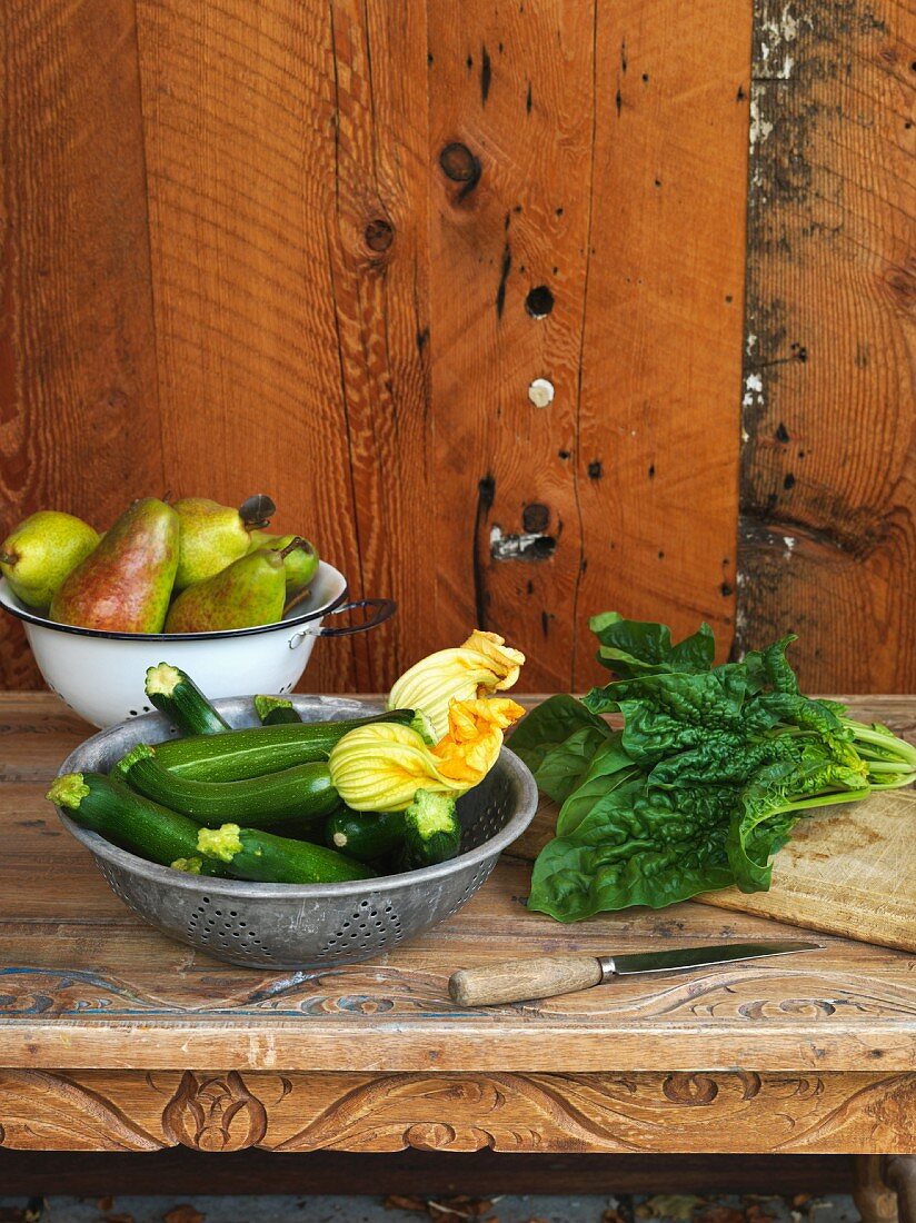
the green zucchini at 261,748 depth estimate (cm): 115
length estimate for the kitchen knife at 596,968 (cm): 21
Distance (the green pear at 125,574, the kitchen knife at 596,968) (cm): 44
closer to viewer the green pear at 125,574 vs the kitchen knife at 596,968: kitchen knife
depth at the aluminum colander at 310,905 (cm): 106
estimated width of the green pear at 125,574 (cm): 6
